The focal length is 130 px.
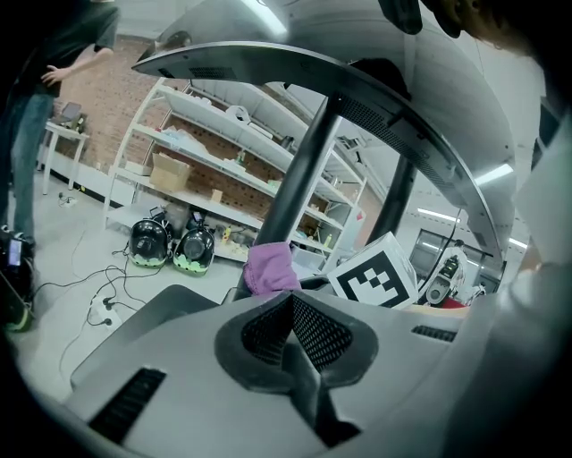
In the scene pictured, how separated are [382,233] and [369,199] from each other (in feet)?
13.280

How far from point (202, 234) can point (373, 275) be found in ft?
4.054

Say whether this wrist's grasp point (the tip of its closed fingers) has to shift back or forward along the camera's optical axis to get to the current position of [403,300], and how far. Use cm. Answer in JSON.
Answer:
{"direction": "back", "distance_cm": 2.0}

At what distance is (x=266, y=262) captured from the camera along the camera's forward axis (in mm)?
208

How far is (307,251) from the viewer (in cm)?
190.8

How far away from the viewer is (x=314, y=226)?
268.5 centimetres

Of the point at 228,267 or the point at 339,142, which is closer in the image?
the point at 228,267

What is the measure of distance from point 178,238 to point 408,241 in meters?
6.319

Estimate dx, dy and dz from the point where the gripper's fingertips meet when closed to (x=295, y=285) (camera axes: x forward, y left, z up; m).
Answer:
(0.099, -0.005, -0.045)

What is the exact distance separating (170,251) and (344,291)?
1.309 m

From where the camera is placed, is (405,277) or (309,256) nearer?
(405,277)

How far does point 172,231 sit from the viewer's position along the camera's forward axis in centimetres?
103.5

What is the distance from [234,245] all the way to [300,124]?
161.6cm

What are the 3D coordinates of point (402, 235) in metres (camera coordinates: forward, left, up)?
(4.228, -4.399, -0.382)

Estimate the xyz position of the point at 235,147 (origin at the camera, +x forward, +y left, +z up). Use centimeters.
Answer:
(166.3, 72.2, 109.8)

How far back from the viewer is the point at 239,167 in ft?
3.943

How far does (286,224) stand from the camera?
219mm

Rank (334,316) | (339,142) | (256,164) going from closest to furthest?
(334,316)
(256,164)
(339,142)

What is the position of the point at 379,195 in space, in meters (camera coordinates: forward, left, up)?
(3.581, -2.789, 0.918)

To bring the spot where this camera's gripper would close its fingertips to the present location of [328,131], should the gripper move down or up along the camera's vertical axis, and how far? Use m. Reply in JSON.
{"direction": "up", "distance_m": 0.220}

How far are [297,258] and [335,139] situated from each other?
2.337 metres

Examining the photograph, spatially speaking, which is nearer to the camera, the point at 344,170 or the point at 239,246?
the point at 239,246

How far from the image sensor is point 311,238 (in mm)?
2127

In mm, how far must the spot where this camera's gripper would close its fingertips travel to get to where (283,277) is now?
102

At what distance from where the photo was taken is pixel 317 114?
20.6 cm

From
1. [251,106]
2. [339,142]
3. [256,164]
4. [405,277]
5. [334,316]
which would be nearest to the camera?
[334,316]

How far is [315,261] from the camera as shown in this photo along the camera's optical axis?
2072 millimetres
